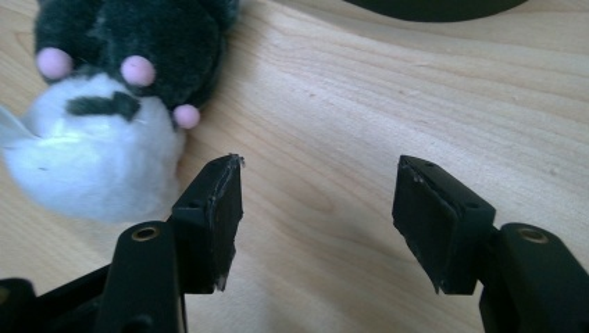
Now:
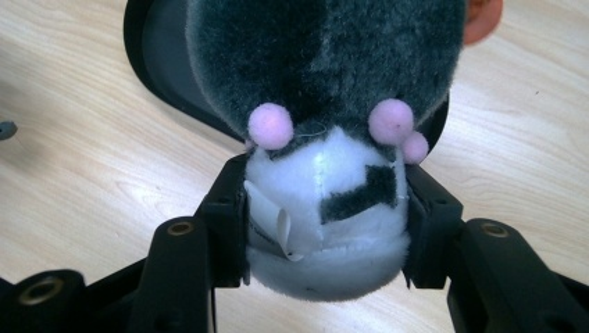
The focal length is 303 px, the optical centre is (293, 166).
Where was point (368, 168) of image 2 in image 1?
moved
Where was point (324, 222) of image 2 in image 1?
moved
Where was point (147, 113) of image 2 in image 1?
out of view
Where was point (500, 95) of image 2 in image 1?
out of view
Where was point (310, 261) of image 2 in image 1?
moved
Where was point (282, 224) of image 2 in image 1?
moved
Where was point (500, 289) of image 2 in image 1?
on the gripper
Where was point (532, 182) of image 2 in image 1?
out of view
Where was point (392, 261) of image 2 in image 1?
moved
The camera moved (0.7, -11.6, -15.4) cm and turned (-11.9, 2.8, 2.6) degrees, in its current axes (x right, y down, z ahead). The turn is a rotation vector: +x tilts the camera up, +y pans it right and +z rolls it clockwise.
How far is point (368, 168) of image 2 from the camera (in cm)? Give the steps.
Same point in image 1: it moved, so can't triangulate
Depth ~ 7.1 cm
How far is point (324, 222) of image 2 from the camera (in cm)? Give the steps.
Same point in image 1: it moved, so can't triangulate
Depth ~ 7.0 cm
